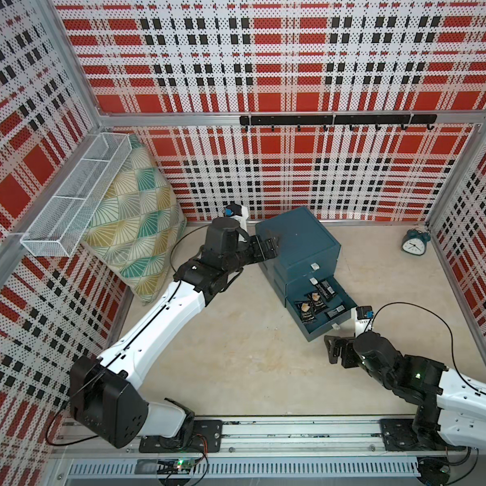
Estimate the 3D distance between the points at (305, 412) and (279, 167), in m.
0.800
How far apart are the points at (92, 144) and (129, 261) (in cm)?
34.7
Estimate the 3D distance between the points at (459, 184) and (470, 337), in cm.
54.5
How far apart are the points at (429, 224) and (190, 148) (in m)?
1.002
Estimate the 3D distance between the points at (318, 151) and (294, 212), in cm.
25.7
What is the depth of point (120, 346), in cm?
44.3
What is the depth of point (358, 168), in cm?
110.8
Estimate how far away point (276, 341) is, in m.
0.921
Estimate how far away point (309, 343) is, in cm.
91.7
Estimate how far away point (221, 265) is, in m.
0.583
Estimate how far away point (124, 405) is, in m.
0.401
